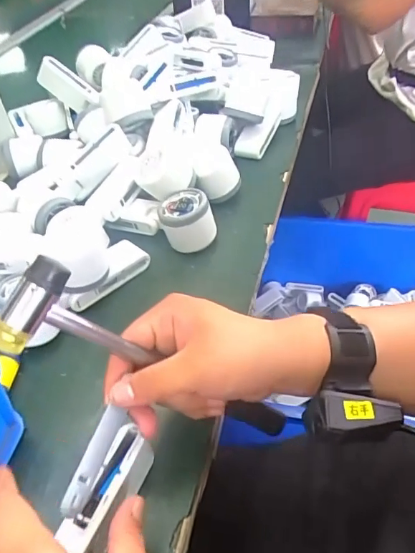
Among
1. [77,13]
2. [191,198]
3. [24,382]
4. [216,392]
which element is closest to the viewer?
[216,392]

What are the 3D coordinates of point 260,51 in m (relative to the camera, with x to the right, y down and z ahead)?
(0.097, -0.412, 0.836)

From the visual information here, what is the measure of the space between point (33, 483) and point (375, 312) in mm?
303

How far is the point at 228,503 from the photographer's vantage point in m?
0.55

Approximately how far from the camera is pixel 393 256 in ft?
3.74

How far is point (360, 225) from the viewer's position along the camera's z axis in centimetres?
108.7

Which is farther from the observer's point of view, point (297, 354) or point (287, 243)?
point (287, 243)

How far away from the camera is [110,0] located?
41.55 inches

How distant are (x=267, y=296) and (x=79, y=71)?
2.451 feet

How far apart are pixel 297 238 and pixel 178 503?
87.6 centimetres

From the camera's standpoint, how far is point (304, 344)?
32.9 cm

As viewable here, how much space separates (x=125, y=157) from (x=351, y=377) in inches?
15.26

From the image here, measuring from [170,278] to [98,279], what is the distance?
0.09m

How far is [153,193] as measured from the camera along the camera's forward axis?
53.4 cm

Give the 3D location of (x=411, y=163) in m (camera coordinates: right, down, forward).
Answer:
(0.575, -0.318, 1.285)

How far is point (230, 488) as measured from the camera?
57.0 centimetres

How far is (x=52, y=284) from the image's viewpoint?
27.3 centimetres

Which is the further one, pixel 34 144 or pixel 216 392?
pixel 34 144

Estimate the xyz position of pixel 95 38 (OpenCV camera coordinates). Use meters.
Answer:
(-0.288, -0.614, 1.174)

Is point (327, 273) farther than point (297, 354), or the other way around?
point (327, 273)

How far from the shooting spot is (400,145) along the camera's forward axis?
1.21 meters

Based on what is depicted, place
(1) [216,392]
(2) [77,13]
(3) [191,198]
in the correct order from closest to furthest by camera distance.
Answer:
1. (1) [216,392]
2. (3) [191,198]
3. (2) [77,13]

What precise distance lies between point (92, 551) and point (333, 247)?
3.180 feet
